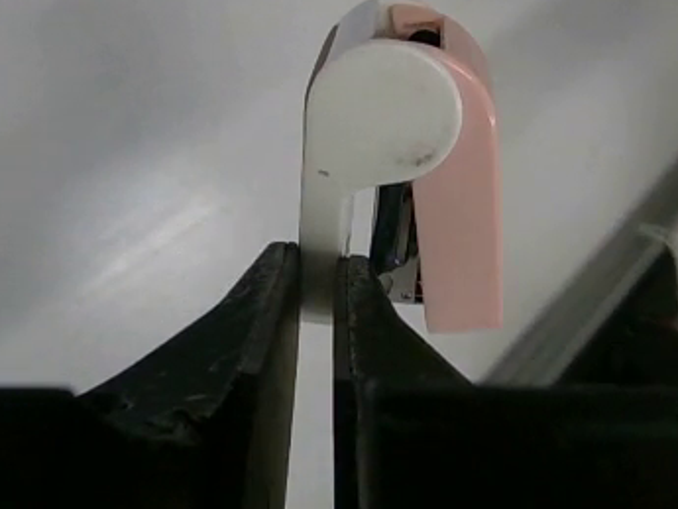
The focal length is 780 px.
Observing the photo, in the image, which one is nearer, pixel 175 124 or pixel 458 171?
pixel 458 171

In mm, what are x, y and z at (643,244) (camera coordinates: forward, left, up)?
(599, -237, 8)

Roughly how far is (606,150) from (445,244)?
1.406ft

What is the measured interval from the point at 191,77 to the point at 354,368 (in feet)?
0.796

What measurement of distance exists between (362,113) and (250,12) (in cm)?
21.0

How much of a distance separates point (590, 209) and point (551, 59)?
11.7 cm

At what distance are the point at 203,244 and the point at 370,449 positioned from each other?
0.298 metres

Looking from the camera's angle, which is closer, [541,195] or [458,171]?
[458,171]

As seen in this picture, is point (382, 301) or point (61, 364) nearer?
point (382, 301)

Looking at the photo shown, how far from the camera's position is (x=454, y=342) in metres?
0.457

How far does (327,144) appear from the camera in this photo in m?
0.131

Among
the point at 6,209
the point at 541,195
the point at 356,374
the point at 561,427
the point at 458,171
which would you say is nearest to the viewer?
the point at 561,427

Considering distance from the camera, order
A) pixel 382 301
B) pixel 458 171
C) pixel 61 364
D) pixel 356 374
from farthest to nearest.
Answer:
1. pixel 61 364
2. pixel 458 171
3. pixel 382 301
4. pixel 356 374

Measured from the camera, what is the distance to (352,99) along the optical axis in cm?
12.6

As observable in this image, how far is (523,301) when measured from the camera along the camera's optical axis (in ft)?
1.631

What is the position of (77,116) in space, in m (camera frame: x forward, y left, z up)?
(0.279, 0.095, 0.050)

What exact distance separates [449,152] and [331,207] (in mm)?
23

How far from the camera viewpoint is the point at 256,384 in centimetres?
8.4

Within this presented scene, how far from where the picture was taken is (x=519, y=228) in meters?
0.479

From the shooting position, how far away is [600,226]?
54.7 cm

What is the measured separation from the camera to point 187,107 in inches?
12.14

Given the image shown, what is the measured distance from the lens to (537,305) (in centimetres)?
50.9

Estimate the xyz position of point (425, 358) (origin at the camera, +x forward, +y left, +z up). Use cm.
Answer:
(9.2, -1.0, -1.2)
